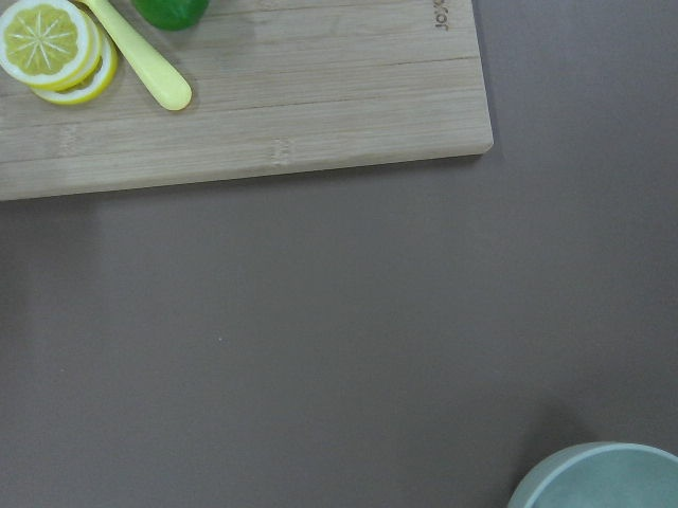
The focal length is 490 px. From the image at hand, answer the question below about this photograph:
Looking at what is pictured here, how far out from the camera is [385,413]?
1.041 ft

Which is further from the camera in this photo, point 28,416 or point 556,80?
point 556,80

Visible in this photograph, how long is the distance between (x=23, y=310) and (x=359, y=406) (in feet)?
0.72

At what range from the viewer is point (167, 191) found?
12.69 inches

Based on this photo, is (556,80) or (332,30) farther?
(556,80)

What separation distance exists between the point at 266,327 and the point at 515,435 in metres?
0.18

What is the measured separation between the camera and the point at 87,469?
301 millimetres

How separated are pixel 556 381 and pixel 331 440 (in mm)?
154

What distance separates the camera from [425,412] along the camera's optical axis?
0.32 metres

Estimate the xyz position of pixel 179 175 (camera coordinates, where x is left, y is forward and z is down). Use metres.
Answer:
(0.100, 0.310, -0.051)

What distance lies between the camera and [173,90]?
30.5cm

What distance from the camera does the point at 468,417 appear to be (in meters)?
0.32

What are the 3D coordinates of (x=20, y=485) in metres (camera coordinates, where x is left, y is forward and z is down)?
(0.194, 0.298, 0.139)

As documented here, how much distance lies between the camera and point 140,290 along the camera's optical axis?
1.032 ft

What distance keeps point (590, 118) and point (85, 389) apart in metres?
0.39

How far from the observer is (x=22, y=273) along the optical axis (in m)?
0.31

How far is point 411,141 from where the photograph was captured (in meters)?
0.32

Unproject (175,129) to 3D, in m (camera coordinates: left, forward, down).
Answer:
(0.103, 0.311, -0.080)

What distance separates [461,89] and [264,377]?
22.9 centimetres

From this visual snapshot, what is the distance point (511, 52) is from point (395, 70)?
9.1 cm

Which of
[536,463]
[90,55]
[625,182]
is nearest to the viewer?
[90,55]

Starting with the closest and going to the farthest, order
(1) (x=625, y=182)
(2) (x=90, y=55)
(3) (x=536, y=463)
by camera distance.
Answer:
(2) (x=90, y=55) → (3) (x=536, y=463) → (1) (x=625, y=182)

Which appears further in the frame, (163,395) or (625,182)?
(625,182)
